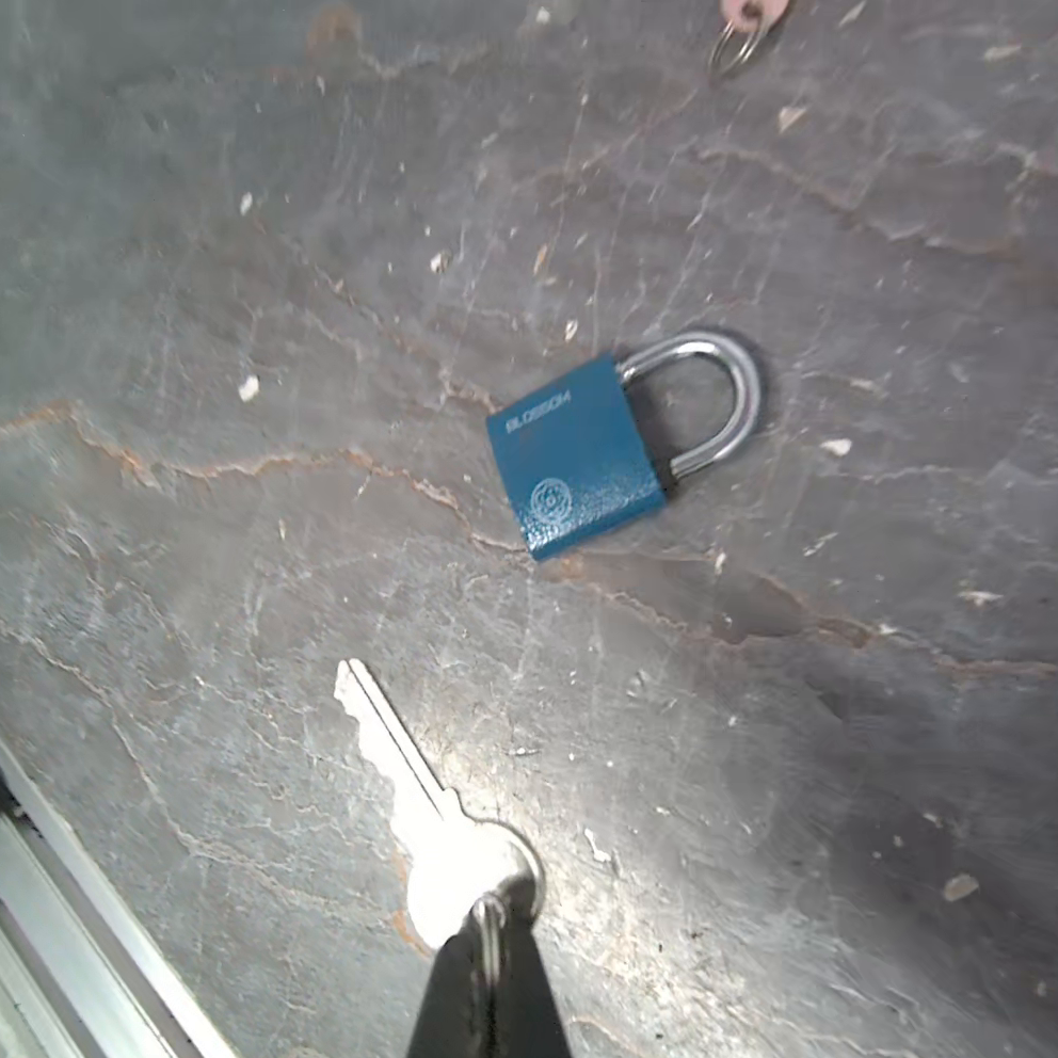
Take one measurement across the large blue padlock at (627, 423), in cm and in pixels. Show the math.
Physical size ≈ 3.7 cm
Opposite edges: (598, 359), (664, 503)
Size in pixels = √((664 - 598)² + (503 - 359)²) = 158 px
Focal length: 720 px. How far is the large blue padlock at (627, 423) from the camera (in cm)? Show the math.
Depth = focal length · physical size / size in pixels = 720 · 3.7 / 158 = 16.9 cm
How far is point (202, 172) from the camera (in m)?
0.248
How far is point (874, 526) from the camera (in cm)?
15.6
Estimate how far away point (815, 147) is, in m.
0.168
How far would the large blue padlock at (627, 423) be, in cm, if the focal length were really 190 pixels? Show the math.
Depth = focal length · physical size / size in pixels = 190 · 3.7 / 158 = 4.4 cm
